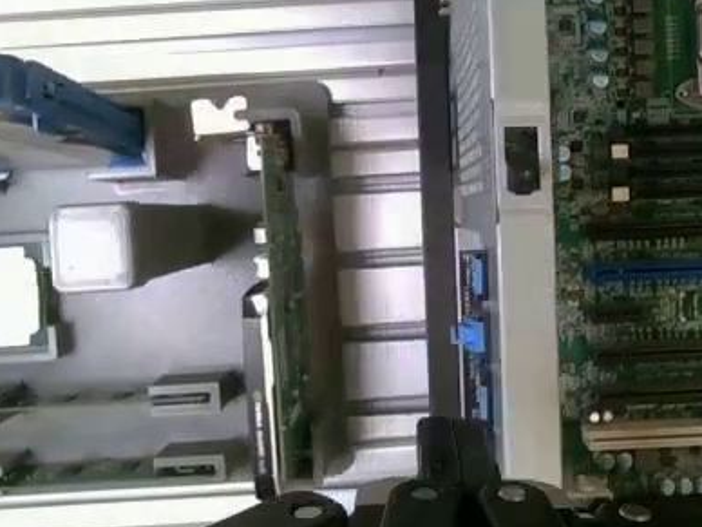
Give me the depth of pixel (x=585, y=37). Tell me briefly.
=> Roughly 13.5 inches.
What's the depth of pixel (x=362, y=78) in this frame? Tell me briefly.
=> Depth: 14.7 inches.
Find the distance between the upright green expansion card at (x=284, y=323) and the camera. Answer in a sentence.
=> The upright green expansion card at (x=284, y=323) sits about 12.6 inches away.
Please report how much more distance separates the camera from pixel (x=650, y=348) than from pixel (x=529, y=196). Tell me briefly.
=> 5.8 inches more distance.
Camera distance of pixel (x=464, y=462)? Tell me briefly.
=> Roughly 5.0 inches.
